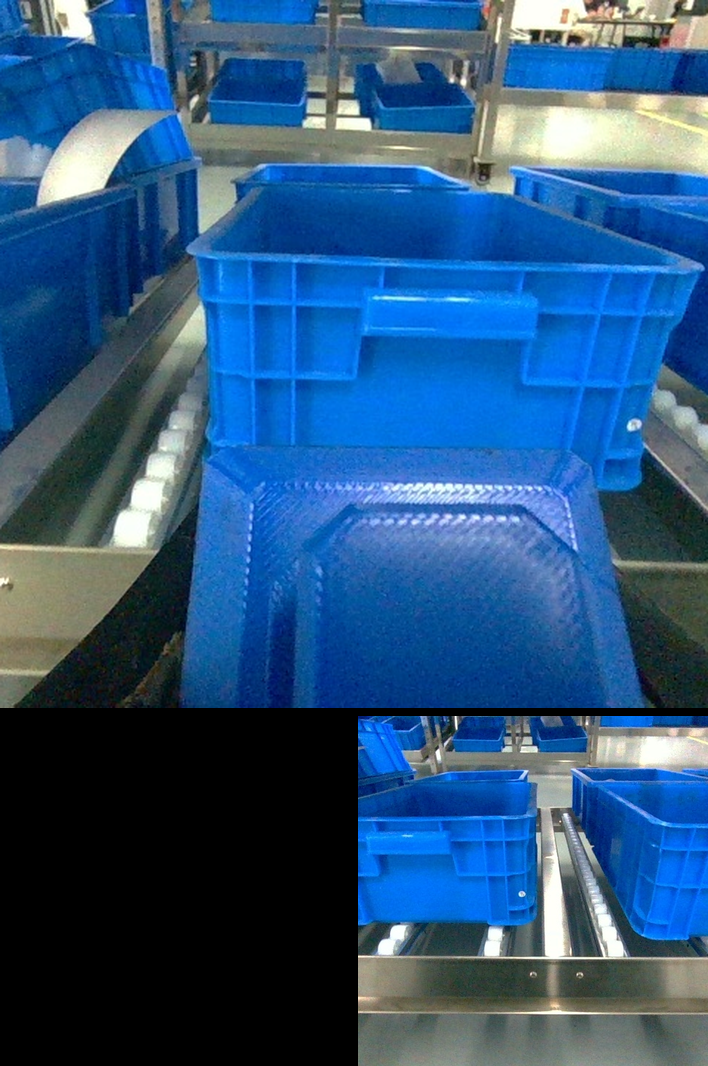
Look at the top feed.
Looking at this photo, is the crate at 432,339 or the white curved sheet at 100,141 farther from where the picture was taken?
That's the white curved sheet.
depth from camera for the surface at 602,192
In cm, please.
Maybe 80.8cm.
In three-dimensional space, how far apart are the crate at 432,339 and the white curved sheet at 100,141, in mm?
Roughly 513mm.
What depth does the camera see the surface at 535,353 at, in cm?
The depth is 38.3cm.
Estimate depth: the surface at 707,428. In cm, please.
Somewhere near 55.5cm.
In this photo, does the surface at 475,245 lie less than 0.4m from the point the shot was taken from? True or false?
false
